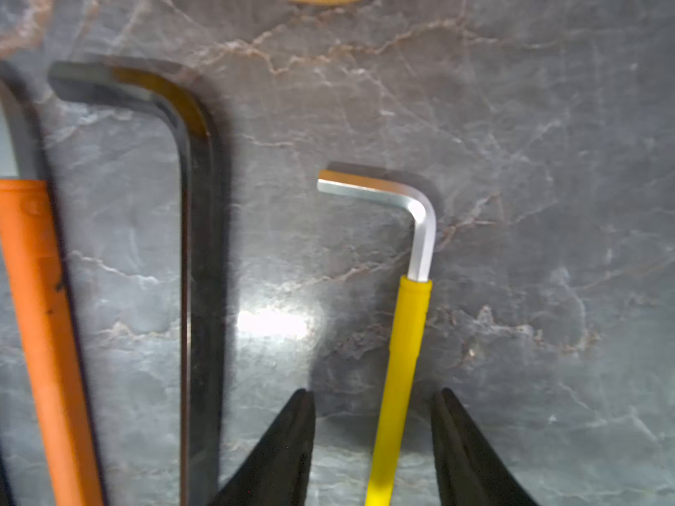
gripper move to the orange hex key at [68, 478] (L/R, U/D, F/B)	0.108 meters left, 0.027 meters down, 0.007 meters back
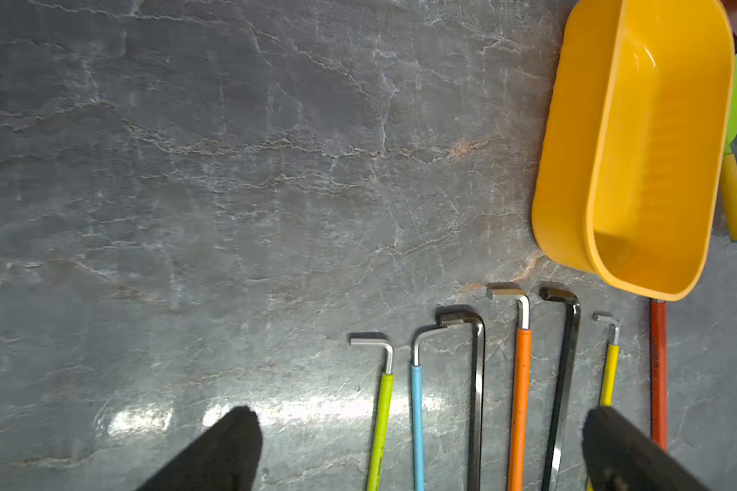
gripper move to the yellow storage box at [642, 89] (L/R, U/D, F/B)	0.229 meters right, 0.053 meters up, 0.305 meters forward
